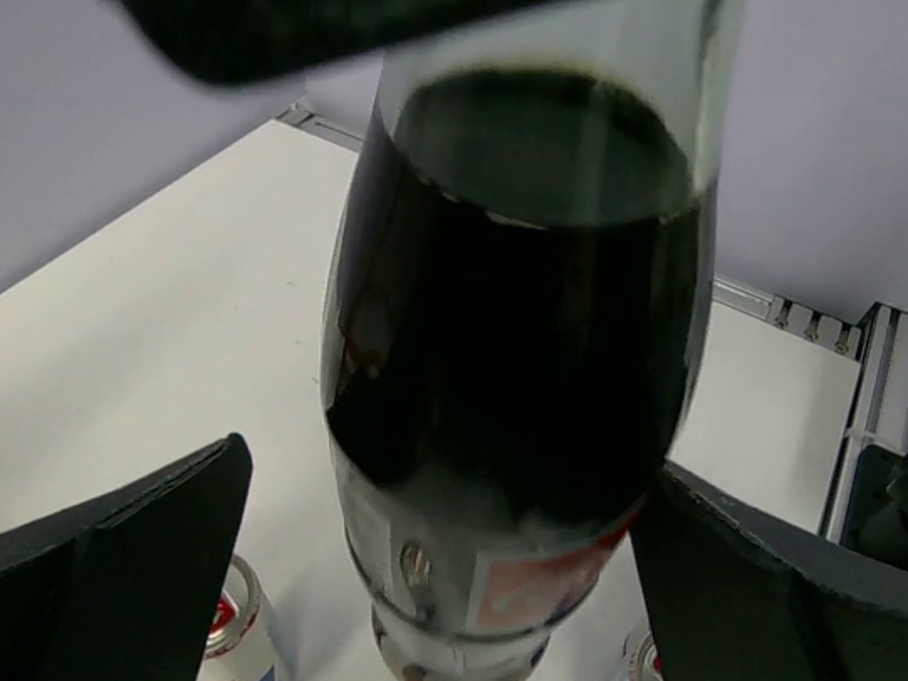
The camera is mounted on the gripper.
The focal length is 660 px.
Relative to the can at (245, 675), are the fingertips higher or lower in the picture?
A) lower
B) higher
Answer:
B
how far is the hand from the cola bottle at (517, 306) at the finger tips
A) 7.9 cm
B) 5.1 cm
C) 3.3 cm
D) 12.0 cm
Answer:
A
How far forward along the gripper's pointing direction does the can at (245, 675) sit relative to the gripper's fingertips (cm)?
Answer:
1.1 cm
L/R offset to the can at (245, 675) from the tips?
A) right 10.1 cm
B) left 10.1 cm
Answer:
B
